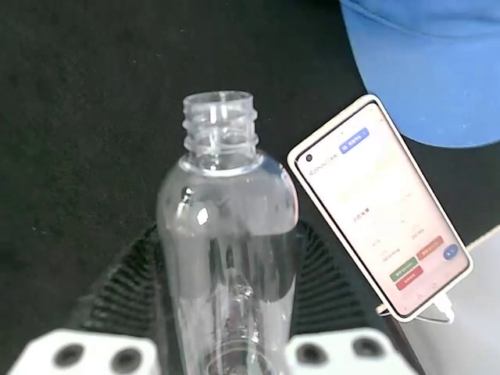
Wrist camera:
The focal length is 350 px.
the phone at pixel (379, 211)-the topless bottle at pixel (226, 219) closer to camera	topless bottle
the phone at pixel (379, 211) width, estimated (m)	0.075
